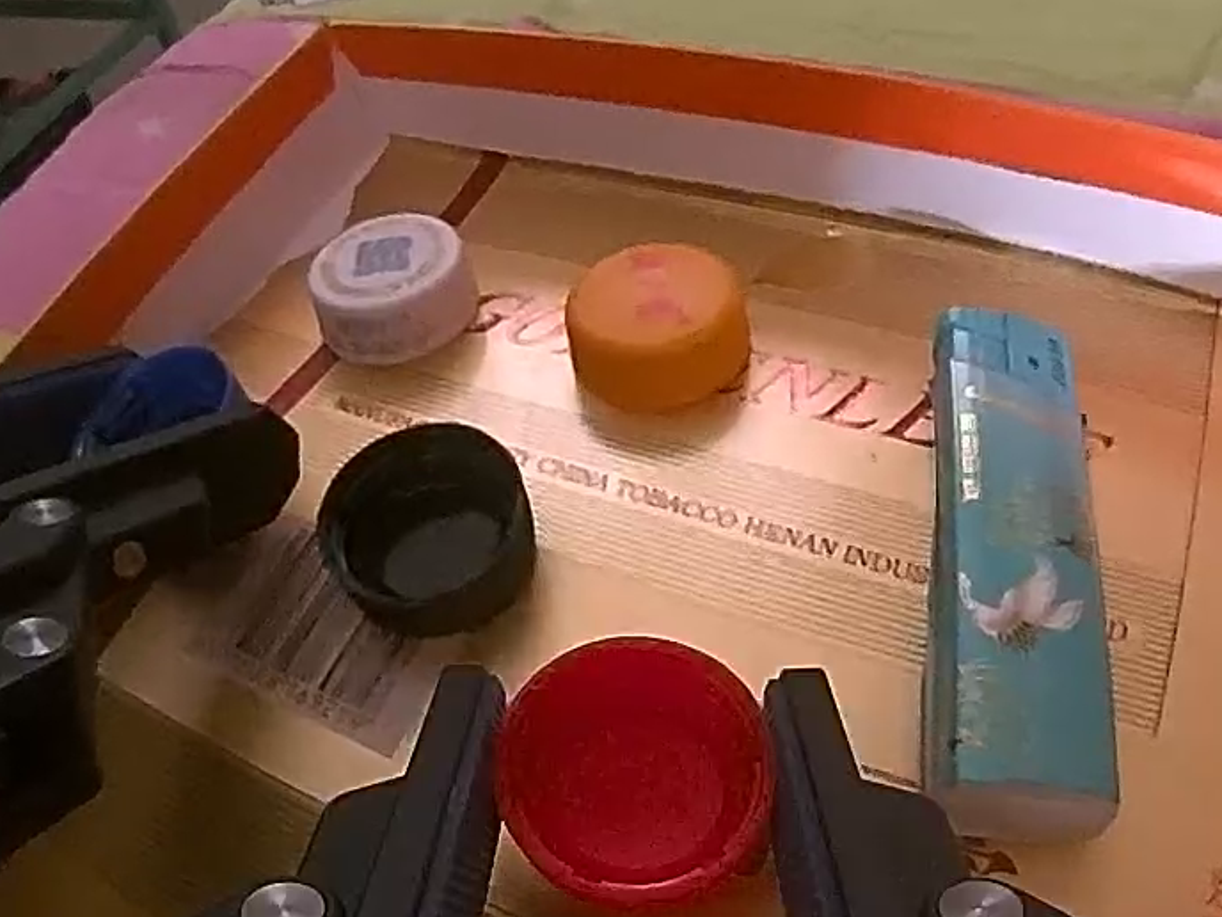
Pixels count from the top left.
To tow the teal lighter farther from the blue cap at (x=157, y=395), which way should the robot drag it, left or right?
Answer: right
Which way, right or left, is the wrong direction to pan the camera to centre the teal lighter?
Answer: left
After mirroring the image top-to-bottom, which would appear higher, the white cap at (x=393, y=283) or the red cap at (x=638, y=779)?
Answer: the red cap
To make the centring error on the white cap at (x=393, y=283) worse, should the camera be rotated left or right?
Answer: right
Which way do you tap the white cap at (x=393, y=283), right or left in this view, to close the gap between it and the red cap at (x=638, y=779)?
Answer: right
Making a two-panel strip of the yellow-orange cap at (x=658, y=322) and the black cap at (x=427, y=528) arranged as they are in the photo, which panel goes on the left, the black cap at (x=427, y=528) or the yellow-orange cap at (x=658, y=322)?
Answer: the black cap
